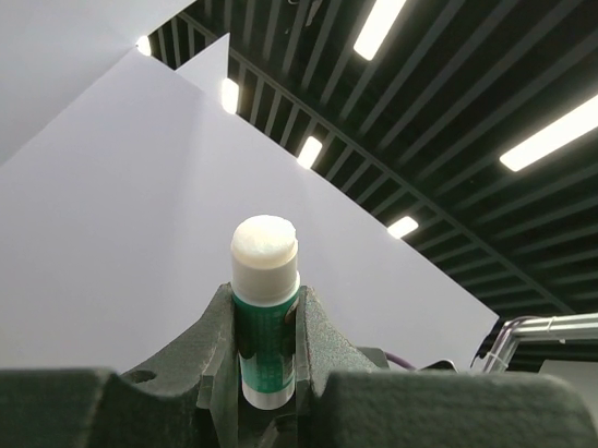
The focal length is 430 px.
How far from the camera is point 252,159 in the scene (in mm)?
902

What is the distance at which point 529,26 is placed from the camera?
5.542 ft

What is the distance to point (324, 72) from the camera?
2.56 meters

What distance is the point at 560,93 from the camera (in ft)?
5.97

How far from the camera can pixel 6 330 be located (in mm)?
754

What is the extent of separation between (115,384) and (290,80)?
2.88m

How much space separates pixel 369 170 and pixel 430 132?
0.71 m

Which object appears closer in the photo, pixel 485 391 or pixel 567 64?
pixel 485 391

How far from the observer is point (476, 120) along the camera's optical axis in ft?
7.17

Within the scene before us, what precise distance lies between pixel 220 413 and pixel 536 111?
2.23 m

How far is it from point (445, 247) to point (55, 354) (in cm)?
285.6

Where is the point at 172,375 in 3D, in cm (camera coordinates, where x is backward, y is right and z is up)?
(-7.2, -2.2, -2.6)

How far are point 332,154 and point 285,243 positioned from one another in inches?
121.30

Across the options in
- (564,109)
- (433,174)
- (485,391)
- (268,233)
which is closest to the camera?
(485,391)

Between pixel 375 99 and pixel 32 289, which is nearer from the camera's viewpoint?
pixel 32 289

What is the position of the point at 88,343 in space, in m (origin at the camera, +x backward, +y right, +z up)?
(-0.768, -0.387, -0.221)

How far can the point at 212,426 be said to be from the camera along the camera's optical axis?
6.5cm

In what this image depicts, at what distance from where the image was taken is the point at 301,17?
230.1 cm

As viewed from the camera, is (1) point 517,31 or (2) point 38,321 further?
(1) point 517,31

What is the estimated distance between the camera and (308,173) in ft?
2.99

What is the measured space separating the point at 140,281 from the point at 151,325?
0.09m

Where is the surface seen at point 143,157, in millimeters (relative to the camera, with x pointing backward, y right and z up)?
(-870, -317, 135)

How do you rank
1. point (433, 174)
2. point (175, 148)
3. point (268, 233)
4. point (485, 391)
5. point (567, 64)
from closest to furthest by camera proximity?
point (485, 391) → point (268, 233) → point (175, 148) → point (567, 64) → point (433, 174)
